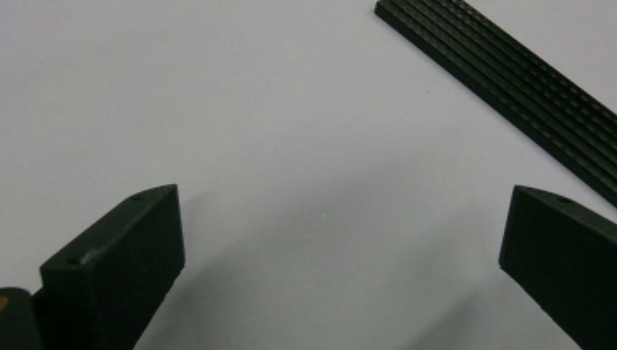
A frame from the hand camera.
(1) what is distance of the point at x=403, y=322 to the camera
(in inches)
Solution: 4.0 inches
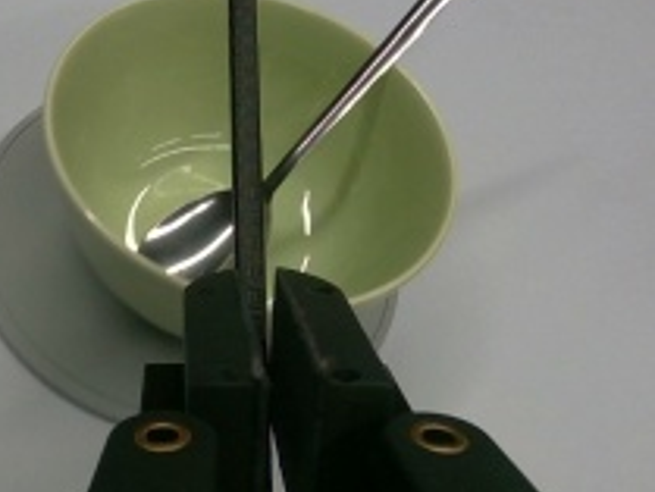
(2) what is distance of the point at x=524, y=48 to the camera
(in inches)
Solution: 15.5 inches
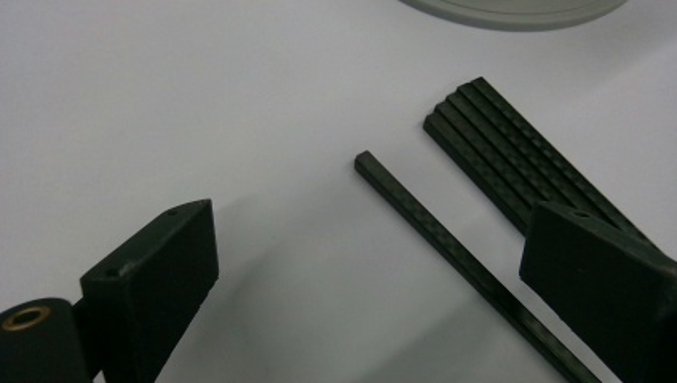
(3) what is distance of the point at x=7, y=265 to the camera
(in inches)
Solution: 4.3 inches
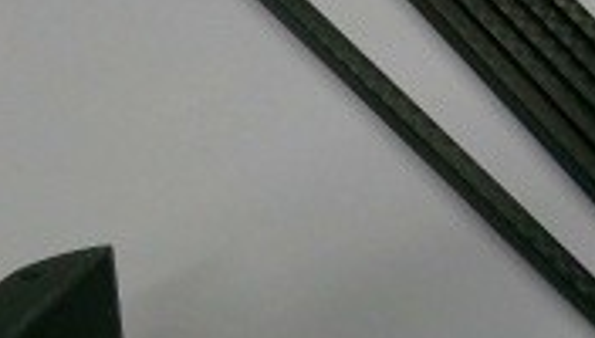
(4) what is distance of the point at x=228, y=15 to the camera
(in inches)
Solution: 6.5 inches
